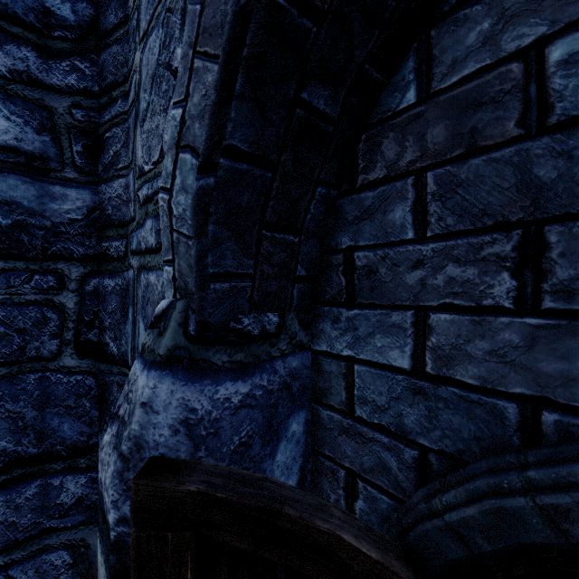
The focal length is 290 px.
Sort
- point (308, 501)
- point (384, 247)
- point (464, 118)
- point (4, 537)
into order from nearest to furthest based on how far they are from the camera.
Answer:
point (308, 501) < point (464, 118) < point (384, 247) < point (4, 537)

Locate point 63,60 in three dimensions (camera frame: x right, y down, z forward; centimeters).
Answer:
(-145, -148, 187)

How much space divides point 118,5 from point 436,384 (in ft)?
8.96

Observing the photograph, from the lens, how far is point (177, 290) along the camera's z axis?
940mm

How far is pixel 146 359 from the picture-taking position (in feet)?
2.94

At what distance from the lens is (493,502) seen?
559 millimetres

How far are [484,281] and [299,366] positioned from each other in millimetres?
656

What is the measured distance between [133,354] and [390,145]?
1.66 m

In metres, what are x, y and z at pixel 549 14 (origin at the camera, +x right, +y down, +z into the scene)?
(0.53, -0.56, 0.59)

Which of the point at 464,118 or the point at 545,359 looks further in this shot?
the point at 464,118

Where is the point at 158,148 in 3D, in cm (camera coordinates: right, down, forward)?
(-59, -63, 130)

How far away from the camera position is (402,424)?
84 centimetres

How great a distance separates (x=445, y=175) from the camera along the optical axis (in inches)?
29.3

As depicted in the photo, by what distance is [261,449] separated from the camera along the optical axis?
0.97 m

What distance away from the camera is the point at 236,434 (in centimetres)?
91

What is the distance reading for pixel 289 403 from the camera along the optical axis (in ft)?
3.44

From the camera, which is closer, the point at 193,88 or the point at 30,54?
the point at 193,88

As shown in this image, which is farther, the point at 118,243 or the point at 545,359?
the point at 118,243

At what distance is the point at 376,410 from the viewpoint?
899 mm

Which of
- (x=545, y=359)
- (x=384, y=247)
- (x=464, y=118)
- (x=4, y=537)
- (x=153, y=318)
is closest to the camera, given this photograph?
(x=545, y=359)

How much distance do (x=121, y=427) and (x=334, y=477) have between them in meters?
0.73

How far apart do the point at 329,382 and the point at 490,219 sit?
2.30 feet

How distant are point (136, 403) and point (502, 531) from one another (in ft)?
2.95
